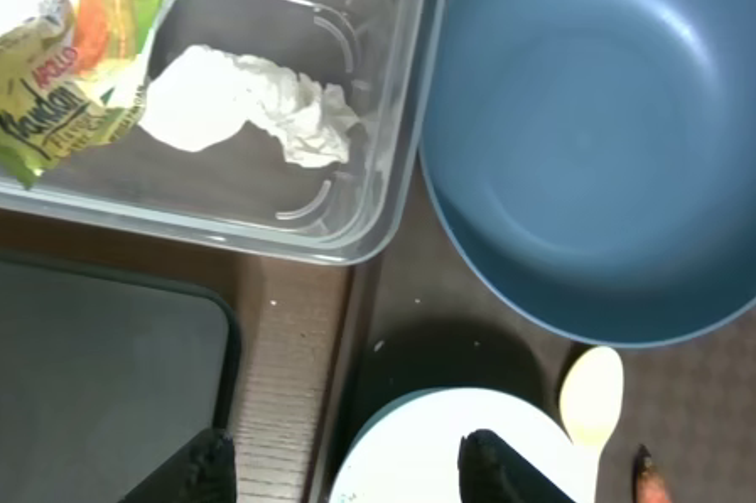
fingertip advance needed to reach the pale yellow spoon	158 mm
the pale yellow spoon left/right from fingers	Right by 130 mm
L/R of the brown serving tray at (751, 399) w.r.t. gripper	Right
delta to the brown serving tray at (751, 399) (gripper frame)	Right by 231 mm, down by 132 mm, forward by 173 mm
